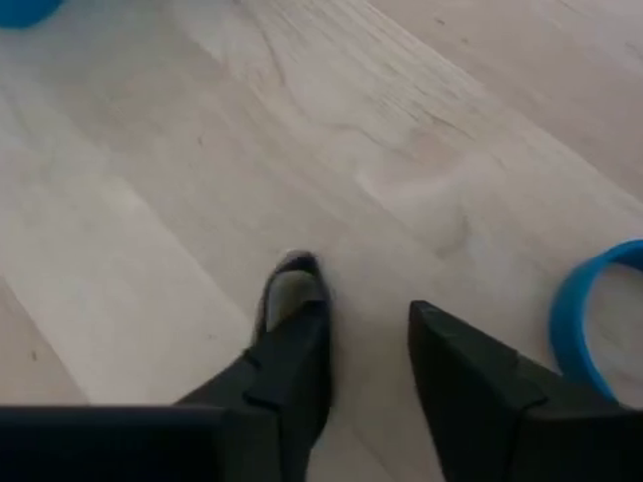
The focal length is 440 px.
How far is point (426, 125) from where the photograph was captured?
0.405 ft

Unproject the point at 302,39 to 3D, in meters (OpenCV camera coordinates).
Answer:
(-0.006, -0.063, 0.136)

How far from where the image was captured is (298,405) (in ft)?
0.232

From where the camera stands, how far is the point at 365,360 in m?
0.110

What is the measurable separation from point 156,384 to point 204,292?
0.027 metres

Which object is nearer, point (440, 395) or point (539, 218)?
point (440, 395)

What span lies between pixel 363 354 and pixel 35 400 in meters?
0.092

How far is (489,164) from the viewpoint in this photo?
11.8 centimetres

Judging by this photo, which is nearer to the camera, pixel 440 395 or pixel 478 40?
pixel 440 395

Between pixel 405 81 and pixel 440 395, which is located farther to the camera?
pixel 405 81

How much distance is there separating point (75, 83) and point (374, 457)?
14.7 cm

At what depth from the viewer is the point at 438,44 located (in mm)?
129

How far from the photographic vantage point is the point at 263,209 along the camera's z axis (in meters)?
0.124

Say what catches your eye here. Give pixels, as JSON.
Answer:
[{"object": "blue rubber band", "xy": [640, 315]}]

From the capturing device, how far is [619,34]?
0.400 ft

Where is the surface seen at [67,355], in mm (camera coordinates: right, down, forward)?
(-72, 32, 122)

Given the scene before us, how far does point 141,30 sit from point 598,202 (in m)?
0.150

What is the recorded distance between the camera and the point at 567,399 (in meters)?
0.060
